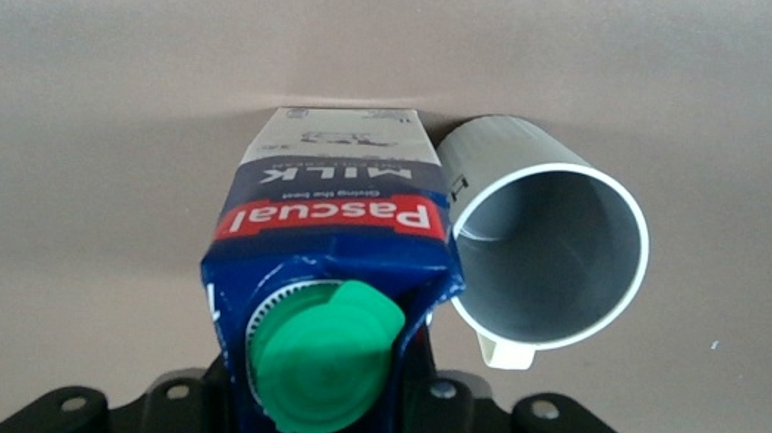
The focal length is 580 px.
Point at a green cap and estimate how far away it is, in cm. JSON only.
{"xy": [323, 345], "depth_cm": 11.5}
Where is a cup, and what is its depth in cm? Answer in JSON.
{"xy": [552, 237], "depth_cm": 30.0}
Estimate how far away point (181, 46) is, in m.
0.294
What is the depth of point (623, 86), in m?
0.304
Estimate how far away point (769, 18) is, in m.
0.294
